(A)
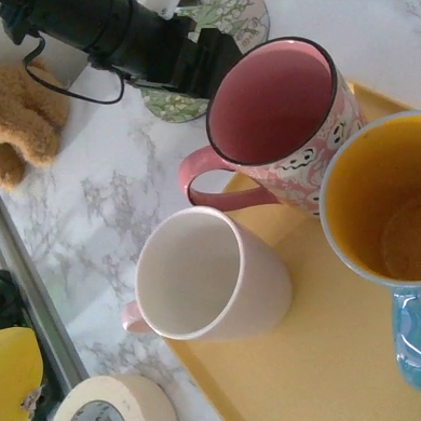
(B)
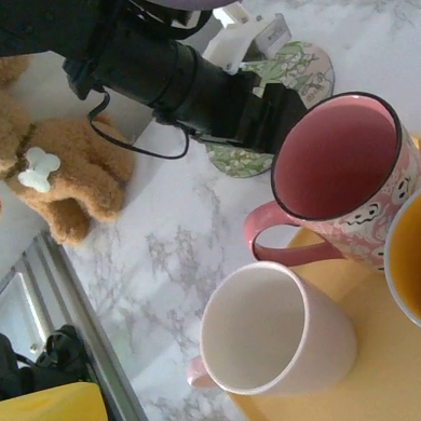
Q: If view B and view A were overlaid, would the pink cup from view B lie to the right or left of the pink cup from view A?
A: right
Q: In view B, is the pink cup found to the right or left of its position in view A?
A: right
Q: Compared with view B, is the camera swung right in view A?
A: yes
